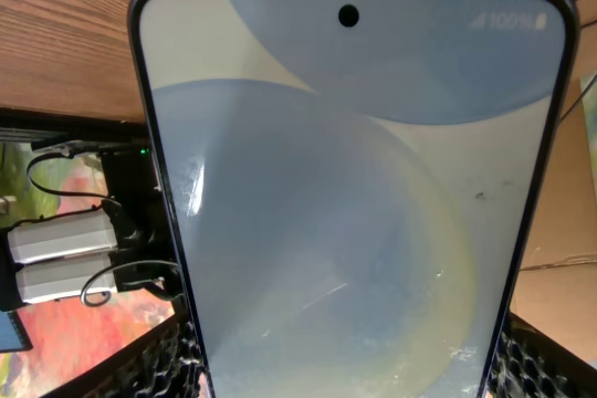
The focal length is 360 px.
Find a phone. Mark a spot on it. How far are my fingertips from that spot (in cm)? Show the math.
Where the fingertips would meet: at (347, 326), depth ≈ 9.5 cm
Phone: at (352, 117), depth ≈ 6.6 cm
Ahead = object depth - fingertip depth = 6.6 - 9.5 = -2.9 cm
Right of the fingertips ≈ 0.1 cm
Down from the fingertips ≈ -4.9 cm
Distance = sqrt(ahead^2 + right^2 + down^2) = sqrt((-2.9)^2 + 0.1^2 + (-4.9)^2) = 5.7 cm
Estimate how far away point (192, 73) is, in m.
0.064
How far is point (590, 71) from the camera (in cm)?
74.5
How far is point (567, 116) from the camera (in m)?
0.873
